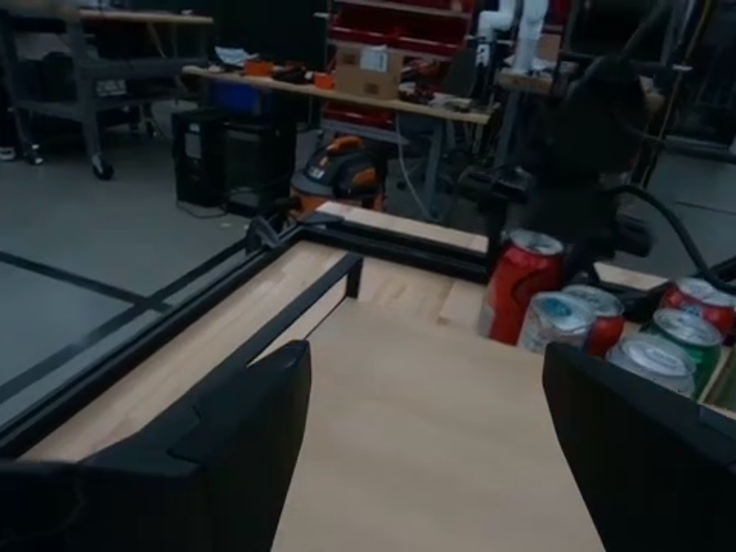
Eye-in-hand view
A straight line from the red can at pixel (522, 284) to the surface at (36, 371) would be 1.73 metres long.
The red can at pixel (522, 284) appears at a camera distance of 0.47 metres.
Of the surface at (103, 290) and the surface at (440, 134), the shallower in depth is the surface at (103, 290).
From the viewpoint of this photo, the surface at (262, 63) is 2.93 metres away.
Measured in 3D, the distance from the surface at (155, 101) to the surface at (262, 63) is 1.07 metres.
